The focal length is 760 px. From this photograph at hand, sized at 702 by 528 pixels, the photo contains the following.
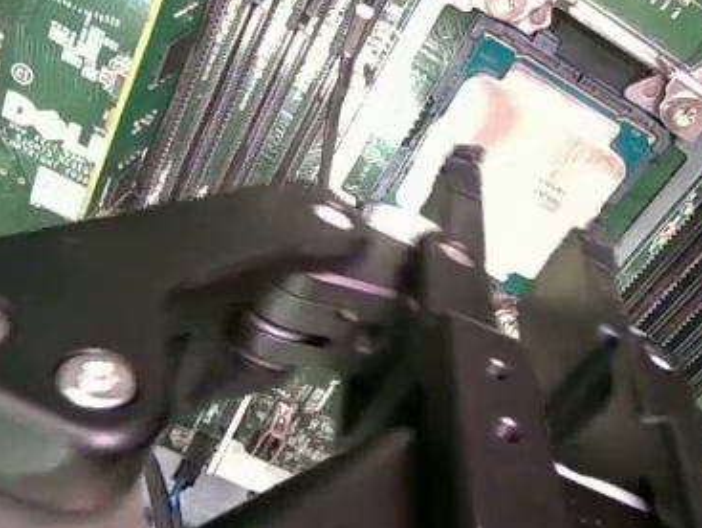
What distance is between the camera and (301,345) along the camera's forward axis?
10.5cm

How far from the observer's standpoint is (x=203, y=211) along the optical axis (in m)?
0.099

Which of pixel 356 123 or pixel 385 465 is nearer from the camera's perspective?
pixel 385 465

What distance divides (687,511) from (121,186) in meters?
0.143

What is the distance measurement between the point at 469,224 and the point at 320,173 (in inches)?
2.74

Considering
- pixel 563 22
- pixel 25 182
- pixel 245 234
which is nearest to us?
pixel 245 234

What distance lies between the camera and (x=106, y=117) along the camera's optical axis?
19.3cm

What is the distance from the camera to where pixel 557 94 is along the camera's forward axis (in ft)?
0.525

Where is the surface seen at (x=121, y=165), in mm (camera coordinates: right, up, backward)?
(-49, 21, -174)

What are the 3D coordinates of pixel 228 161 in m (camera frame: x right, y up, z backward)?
(-0.029, 0.025, -0.190)

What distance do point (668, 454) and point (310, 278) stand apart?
50 mm

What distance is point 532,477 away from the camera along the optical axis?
74 millimetres

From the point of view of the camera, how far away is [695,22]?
15.4cm

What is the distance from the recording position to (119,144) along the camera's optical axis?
164 mm

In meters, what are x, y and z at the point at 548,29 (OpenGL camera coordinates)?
(0.042, 0.050, -0.159)

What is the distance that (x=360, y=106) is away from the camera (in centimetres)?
17.7

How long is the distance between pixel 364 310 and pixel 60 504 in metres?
0.048

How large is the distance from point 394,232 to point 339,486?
5.0cm

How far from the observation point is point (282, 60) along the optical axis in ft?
0.570

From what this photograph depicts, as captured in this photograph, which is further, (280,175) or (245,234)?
(280,175)

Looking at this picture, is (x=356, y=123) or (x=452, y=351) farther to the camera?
(x=356, y=123)

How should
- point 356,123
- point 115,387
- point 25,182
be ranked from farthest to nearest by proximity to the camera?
point 25,182
point 356,123
point 115,387

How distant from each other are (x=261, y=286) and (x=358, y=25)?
88 millimetres
